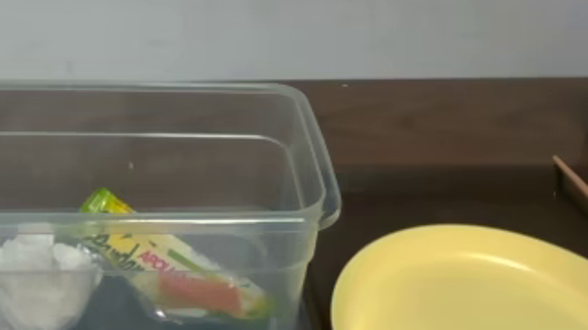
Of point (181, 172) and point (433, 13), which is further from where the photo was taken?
point (433, 13)

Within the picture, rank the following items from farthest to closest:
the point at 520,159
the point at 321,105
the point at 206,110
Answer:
the point at 321,105
the point at 520,159
the point at 206,110

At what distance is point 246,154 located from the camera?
0.362 m

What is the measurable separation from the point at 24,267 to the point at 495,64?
56.4cm

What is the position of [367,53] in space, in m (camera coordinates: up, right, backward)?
(0.116, 0.074, -0.630)

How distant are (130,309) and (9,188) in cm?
15.4

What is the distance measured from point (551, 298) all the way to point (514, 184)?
5.12 inches

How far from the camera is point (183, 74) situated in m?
0.597

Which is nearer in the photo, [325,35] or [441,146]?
[441,146]

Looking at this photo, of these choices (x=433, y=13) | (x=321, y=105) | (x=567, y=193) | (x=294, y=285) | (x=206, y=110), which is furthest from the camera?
(x=433, y=13)

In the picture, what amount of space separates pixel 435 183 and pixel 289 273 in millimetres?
233

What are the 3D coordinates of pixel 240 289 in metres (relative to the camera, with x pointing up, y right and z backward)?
(-0.057, -0.025, -0.264)

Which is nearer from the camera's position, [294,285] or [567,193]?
[294,285]

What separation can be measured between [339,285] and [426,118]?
28.6 centimetres

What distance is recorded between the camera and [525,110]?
0.607 metres

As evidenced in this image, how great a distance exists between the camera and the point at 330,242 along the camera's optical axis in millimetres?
391

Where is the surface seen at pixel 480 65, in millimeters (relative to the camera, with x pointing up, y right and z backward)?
(107, 199, -666)

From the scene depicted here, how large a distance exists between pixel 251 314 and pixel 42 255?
10.0 cm

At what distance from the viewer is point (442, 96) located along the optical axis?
62.0cm

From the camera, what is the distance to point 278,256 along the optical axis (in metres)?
0.255

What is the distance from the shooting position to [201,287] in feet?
0.852

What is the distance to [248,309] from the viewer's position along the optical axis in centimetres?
27.2

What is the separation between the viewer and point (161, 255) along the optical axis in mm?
246
